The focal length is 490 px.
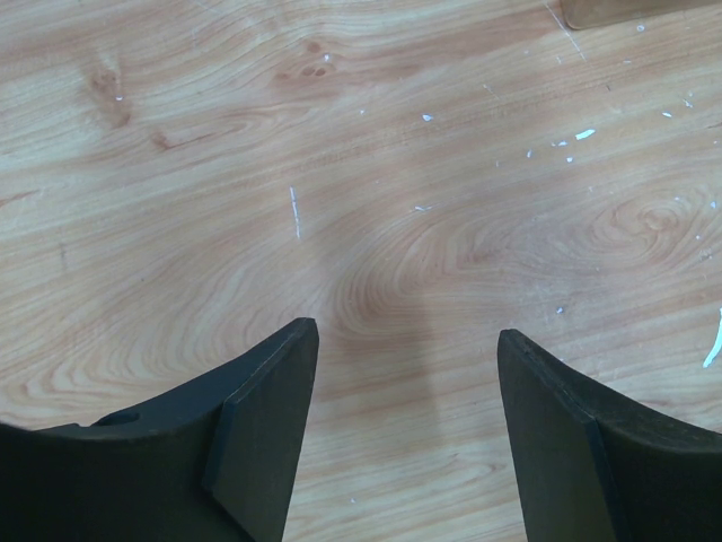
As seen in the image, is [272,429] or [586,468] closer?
[586,468]

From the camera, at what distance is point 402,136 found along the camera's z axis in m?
0.213

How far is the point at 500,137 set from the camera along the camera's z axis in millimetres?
210

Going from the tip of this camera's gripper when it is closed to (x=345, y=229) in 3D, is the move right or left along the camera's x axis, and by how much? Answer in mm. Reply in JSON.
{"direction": "left", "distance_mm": 20}

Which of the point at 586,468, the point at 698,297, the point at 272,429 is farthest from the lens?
the point at 698,297

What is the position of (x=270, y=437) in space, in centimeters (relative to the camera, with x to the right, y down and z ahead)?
(-1.9, 3.6, 10.6)

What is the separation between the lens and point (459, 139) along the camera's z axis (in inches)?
8.32

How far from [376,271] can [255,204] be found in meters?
0.060

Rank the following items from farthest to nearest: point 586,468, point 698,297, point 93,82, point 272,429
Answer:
point 93,82, point 698,297, point 272,429, point 586,468

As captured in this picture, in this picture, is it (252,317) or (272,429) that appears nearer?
(272,429)

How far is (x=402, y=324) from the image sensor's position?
0.696 ft

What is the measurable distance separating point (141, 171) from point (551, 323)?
19.1 centimetres

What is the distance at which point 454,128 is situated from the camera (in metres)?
0.212

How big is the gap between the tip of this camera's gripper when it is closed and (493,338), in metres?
0.076

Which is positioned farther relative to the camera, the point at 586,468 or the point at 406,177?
the point at 406,177

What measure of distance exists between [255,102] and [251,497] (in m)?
0.172

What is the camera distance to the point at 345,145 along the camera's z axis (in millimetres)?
215

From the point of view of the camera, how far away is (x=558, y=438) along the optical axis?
0.083m

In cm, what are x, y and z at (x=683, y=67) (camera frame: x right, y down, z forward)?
(14.4, -9.1, 20.4)

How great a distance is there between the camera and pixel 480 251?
0.689ft

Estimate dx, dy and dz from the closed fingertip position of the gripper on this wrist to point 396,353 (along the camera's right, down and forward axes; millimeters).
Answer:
(2, 16, 64)

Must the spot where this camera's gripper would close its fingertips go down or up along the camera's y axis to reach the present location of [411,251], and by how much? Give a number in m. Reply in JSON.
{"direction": "up", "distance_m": 0.029}

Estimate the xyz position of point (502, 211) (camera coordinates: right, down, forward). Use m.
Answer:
(0.062, -0.026, 0.209)

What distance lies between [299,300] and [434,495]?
104mm

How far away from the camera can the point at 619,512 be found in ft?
0.192

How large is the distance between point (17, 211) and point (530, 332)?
231 millimetres

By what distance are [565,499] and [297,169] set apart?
0.565 ft
